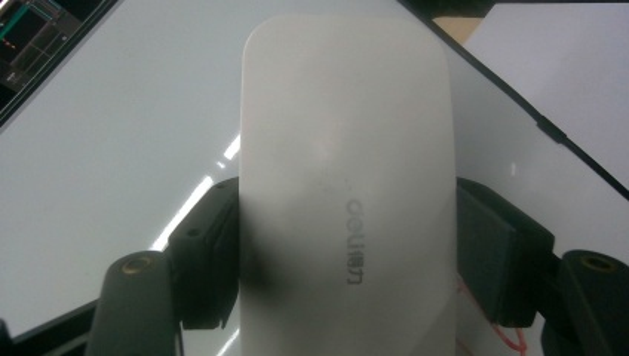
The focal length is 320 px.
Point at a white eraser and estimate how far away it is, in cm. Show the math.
Pixel: (344, 193)
Edges: (239, 185), (454, 185)
Span in the image = 454 - 239 = 215 px
Real span: about 6.0 cm
Distance from the camera = focal length * real span / span in the image = 320 * 6.0 / 215 = 8.9 cm
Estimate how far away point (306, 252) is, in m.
0.086
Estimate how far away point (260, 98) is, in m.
0.089
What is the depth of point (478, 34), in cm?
35.7
